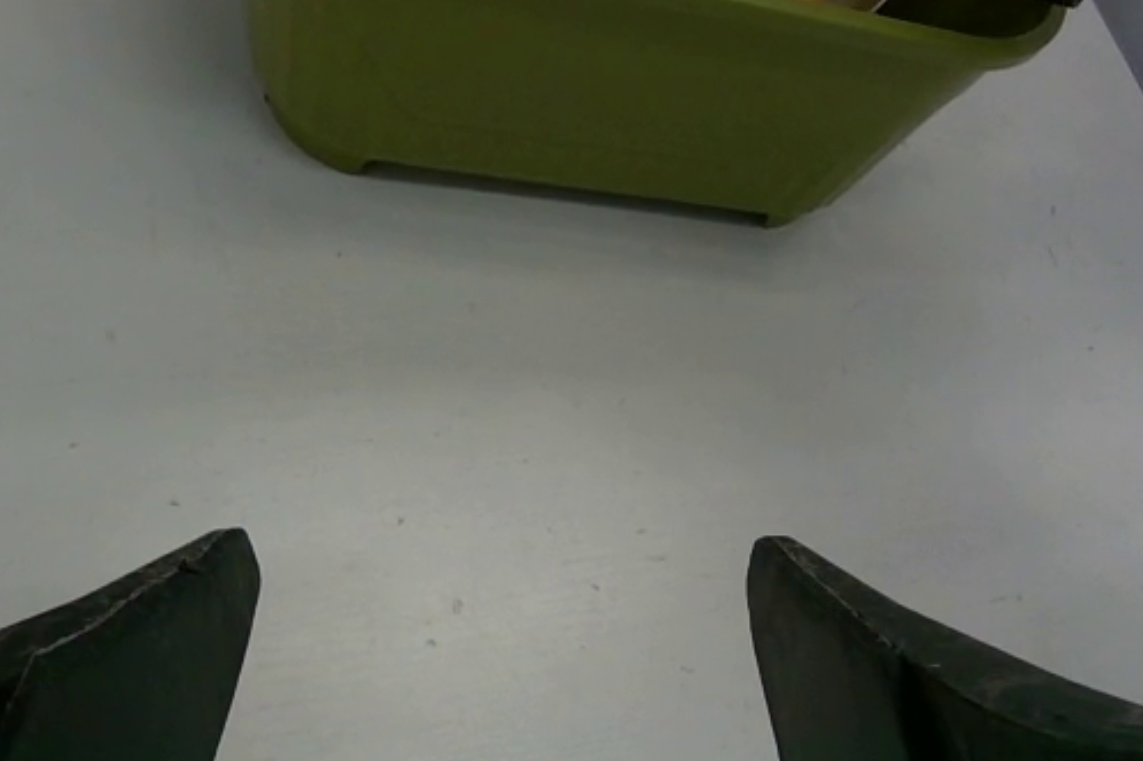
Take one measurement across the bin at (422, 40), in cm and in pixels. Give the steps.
Physical size ~ 32.5 cm
Opposite edges: (252, 28), (957, 93)
Size in the image = sqrt((957 - 252)**2 + (93 - 28)**2) = 708 px
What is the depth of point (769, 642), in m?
0.14
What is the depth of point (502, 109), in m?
0.41
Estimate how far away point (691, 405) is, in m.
0.47
